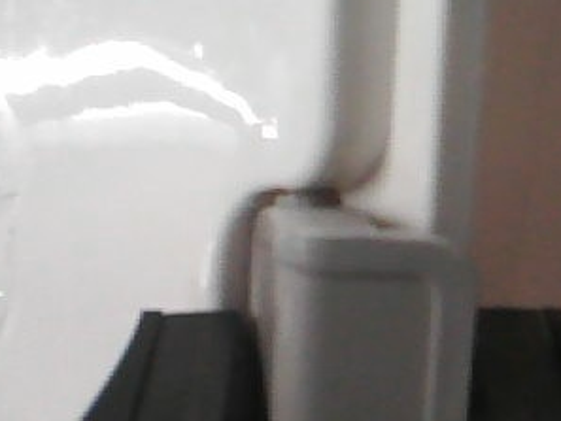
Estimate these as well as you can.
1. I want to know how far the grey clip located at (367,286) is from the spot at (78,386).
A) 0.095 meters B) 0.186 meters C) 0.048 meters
A
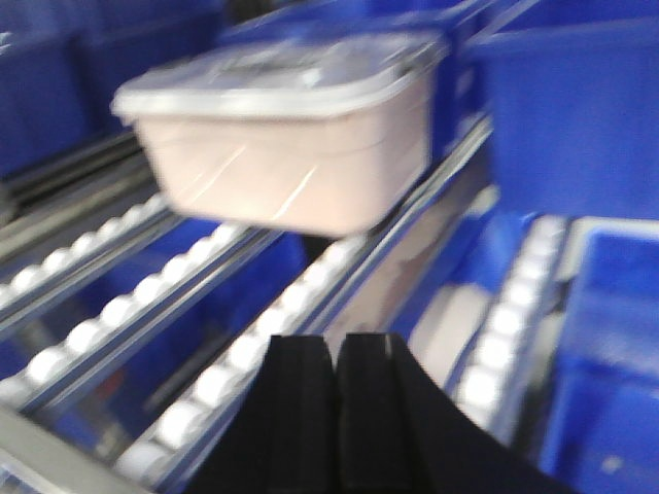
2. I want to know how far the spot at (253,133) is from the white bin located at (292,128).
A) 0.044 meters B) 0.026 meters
A
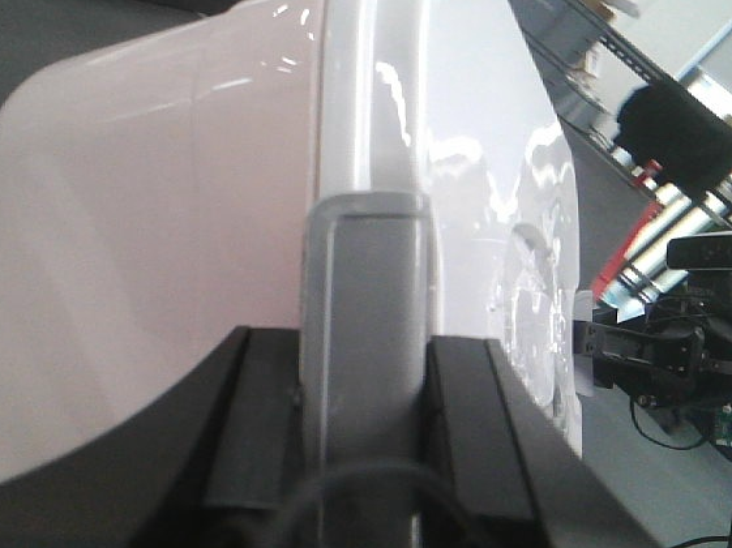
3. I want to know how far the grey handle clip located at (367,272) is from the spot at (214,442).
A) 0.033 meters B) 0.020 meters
A
